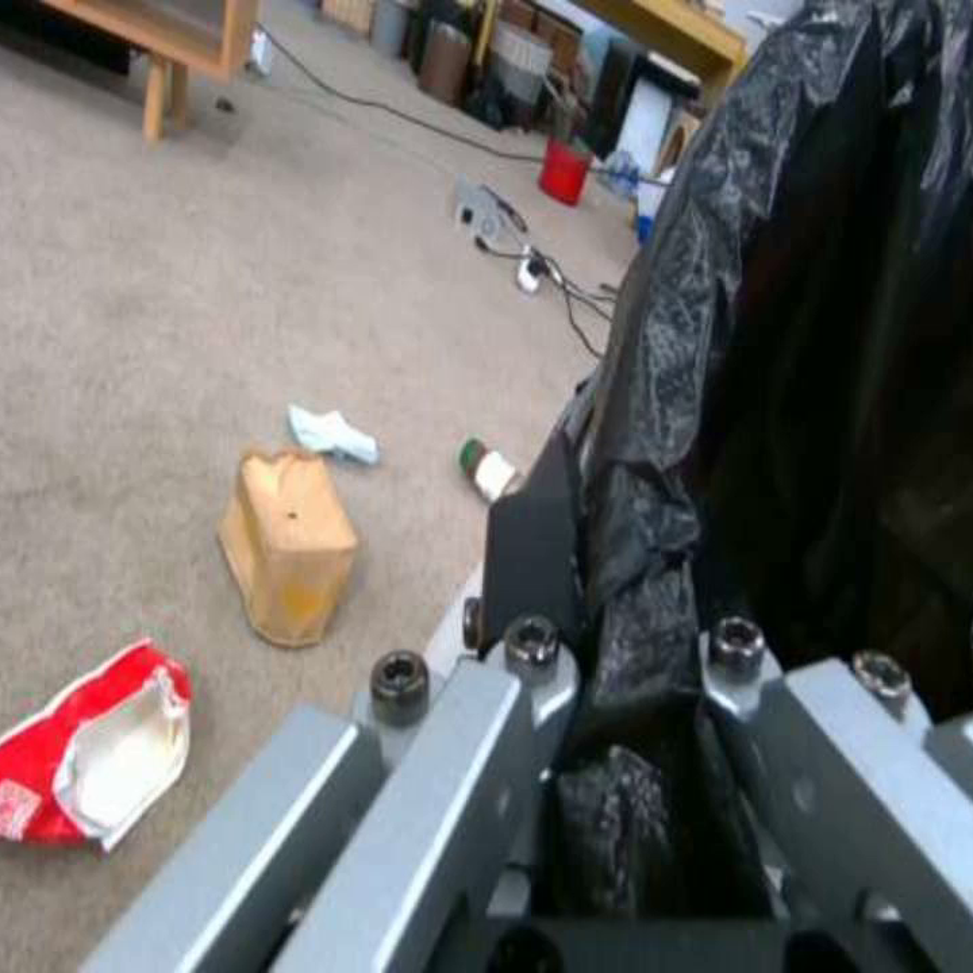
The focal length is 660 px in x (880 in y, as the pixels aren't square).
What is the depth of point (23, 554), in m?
0.607
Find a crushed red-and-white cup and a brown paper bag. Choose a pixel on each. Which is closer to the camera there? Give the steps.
Crushed red-and-white cup: pixel (72, 752), depth: about 44.6 cm
Brown paper bag: pixel (288, 545), depth: about 64.0 cm
Comparison: 44.6 < 64.0
Closer to the camera: crushed red-and-white cup
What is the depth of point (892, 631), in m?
0.221
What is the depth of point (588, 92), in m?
4.167
